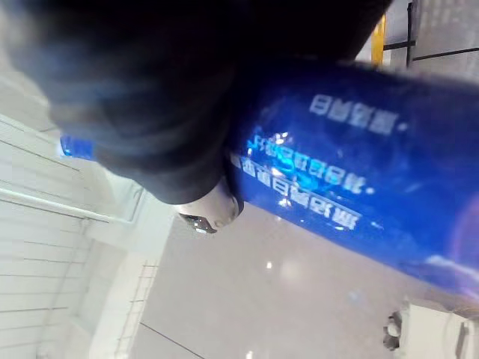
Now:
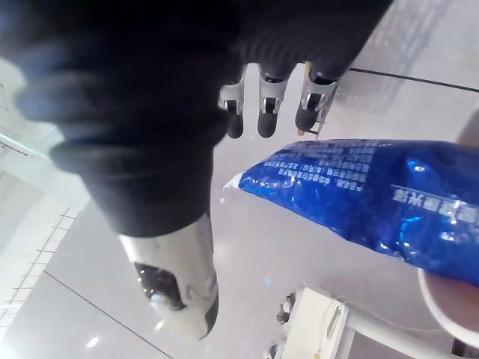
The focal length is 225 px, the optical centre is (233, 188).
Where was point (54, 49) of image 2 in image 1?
on the gripper
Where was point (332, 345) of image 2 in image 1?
out of view
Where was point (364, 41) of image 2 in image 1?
on the gripper
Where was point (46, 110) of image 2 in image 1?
on the gripper
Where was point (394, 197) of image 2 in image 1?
moved
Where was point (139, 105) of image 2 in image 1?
on the gripper
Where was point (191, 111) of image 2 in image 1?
on the gripper
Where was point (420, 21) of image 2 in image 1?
out of view
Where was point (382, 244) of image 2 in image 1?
on the gripper
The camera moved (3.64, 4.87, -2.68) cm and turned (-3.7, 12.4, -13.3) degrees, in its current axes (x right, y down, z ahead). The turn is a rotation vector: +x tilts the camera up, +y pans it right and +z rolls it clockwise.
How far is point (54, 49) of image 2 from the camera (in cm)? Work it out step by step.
Match in image 1: it moves with the camera, so can't triangulate
Estimated depth ≈ 4.1 cm
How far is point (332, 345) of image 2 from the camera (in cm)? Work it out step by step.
Match in image 1: out of view, so can't triangulate
Estimated depth ≈ 72.6 cm
